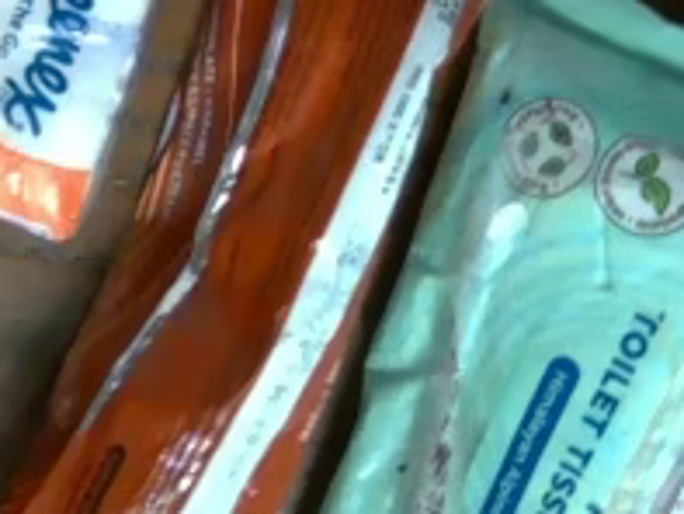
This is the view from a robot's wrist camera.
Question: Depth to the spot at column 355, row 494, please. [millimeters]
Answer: Looks like 181 millimeters.

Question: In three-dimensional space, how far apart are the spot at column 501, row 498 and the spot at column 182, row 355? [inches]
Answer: Looks like 2 inches.

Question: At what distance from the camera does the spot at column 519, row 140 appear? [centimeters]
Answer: I'd estimate 16 centimeters.

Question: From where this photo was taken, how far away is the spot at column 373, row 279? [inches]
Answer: 7 inches, roughly.

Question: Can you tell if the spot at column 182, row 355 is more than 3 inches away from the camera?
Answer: Yes.

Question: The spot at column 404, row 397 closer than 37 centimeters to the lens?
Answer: Yes.

